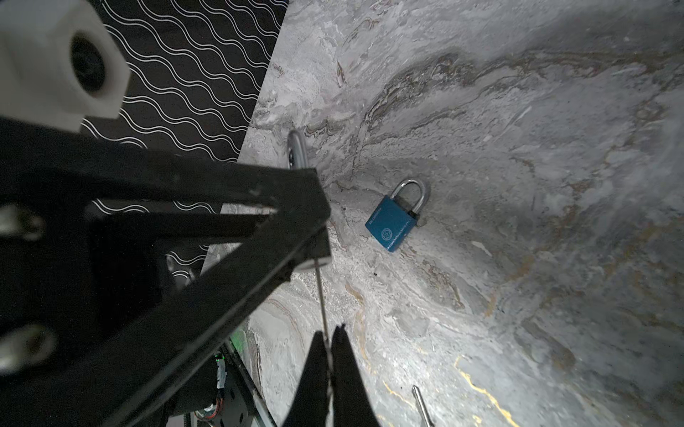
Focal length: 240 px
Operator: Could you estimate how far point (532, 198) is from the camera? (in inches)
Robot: 6.1 in.
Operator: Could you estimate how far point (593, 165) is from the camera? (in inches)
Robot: 5.5 in.
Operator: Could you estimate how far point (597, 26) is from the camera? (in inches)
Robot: 6.0 in.
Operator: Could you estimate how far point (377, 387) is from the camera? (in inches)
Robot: 7.7 in.
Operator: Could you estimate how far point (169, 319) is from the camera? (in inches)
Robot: 1.9 in.
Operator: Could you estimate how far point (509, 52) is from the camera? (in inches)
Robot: 7.4 in.
